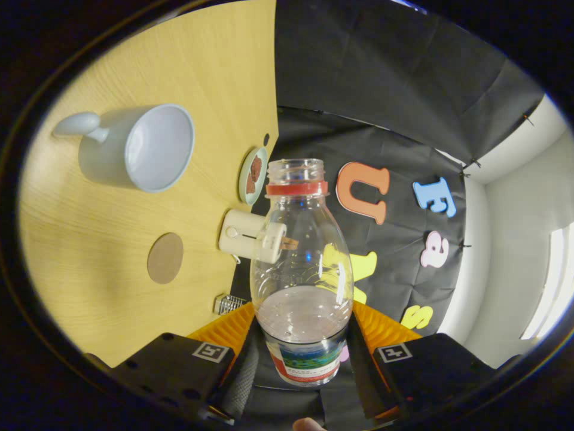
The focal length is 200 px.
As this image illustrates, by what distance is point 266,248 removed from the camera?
0.100m

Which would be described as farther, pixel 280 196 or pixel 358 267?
pixel 358 267

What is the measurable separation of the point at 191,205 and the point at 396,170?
1.046 m

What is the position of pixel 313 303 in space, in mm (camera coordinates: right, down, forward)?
(13, 53, 93)

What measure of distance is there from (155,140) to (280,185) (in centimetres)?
12.7

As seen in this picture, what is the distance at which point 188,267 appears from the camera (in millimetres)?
426

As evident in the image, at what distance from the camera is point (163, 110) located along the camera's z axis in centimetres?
11.7

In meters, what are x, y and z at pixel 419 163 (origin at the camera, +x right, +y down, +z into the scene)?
(0.821, -0.392, 0.989)

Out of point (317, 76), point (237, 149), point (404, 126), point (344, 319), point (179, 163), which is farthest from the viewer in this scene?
point (404, 126)

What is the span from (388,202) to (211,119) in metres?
0.909

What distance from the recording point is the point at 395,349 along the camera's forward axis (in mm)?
59

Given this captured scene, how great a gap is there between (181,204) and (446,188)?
4.821 ft

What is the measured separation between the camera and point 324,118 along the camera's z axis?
95.6 centimetres

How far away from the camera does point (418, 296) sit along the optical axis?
862mm

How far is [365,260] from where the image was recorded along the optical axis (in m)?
0.855

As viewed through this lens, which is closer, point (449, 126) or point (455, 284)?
point (449, 126)

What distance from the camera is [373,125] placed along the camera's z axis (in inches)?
37.74

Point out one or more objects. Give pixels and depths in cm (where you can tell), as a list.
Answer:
- bottle (301, 263): 9.5 cm
- wooden bench (113, 251)
- round brown coaster (165, 258): 32.5 cm
- pale mug (137, 147)
- cream toaster-like box (244, 234): 50.3 cm
- small plate (253, 175)
